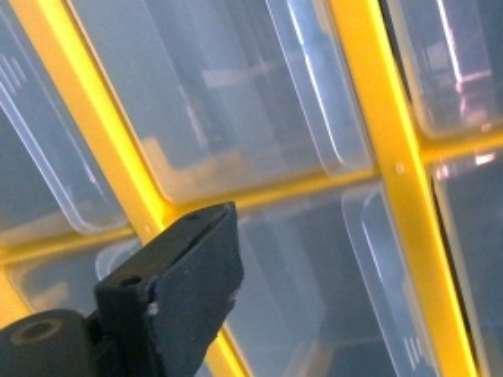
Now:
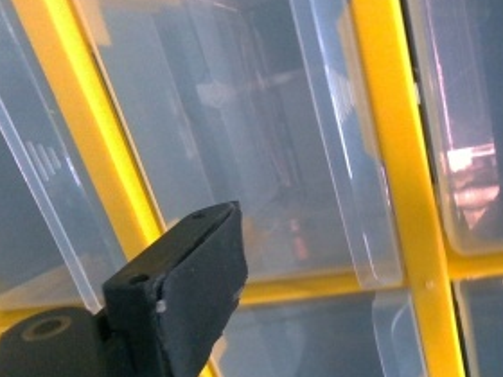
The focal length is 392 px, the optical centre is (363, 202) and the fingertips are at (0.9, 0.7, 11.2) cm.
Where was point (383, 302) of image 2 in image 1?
[355, 195]
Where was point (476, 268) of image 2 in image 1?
[451, 149]
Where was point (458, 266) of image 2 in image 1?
[431, 150]
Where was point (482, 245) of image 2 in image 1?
[456, 126]
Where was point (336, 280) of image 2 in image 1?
[308, 179]
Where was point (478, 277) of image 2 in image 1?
[453, 158]
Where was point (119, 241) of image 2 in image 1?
[105, 175]
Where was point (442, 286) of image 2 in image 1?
[414, 170]
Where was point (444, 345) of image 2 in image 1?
[423, 235]
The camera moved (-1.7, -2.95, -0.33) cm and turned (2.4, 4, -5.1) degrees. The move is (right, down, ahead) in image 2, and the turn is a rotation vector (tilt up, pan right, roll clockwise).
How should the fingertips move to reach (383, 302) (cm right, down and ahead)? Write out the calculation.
In image 1: (355, 195)
Lens distortion: small
Corrected for the turn = (355, 195) rotated by (-2.4, -4, 5.1) degrees = (327, 210)
Disparity in y = 210 - 302 = -92 px
Pixels from centre = 210 - 202 = 8 px
Depth = (focal length * move down - pixels from centre * move ahead) / disparity = (392 * (-2.95) - 8 * (-0.33)) / (-92) = (-1156.4 - (-2.64)) / (-92) = -1153.76 / (-92) = 12.5 cm
Right of the camera = (x - centre x) * depth / focal length = (383 - 363) * 12.5 / 392 = 0.6 cm
Down from the camera = (y - centre y) * depth / focal length = (302 - 202) * 12.5 / 392 = 3.2 cm
From the fingertips = (right, down, depth) - fingertips = (0.6, 3.2, 12.5) - (0.9, 0.7, 11.2) = (-0.3, 2.5, 1.3) cm
Would closing now pinch that exact spot? no
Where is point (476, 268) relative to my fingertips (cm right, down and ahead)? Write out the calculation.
In image 1: (451, 149)
Lens distortion: small
Corrected for the turn = (451, 149) rotated by (-2.4, -4, 5.1) degrees = (426, 173)
Disparity in y = 173 - 268 = -95 px
Pixels from centre = 173 - 202 = -29 px
Depth = (focal length * move down - pixels from centre * move ahead) / disparity = (392 * (-2.95) - (-29) * (-0.33)) / (-95) = (-1156.4 - 9.57) / (-95) = -1165.97 / (-95) = 12.3 cm
Right of the camera = (x - centre x) * depth / focal length = (476 - 363) * 12.3 / 392 = 3.5 cm
Down from the camera = (y - centre y) * depth / focal length = (268 - 202) * 12.3 / 392 = 2.1 cm
From the fingertips = (right, down, depth) - fingertips = (3.5, 2.1, 12.3) - (0.9, 0.7, 11.2) = (2.6, 1.4, 1.1) cm
Would closing now pinch that exact spot? maybe
